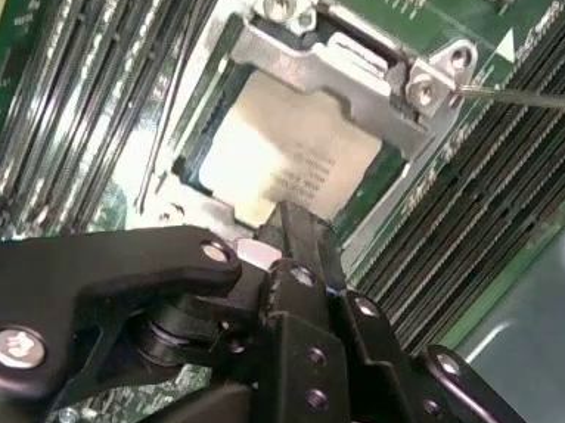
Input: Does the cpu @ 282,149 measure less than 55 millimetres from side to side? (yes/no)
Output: yes
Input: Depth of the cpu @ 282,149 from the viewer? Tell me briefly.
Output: Along the camera's viewing axis, the cpu @ 282,149 is 16.9 centimetres out.
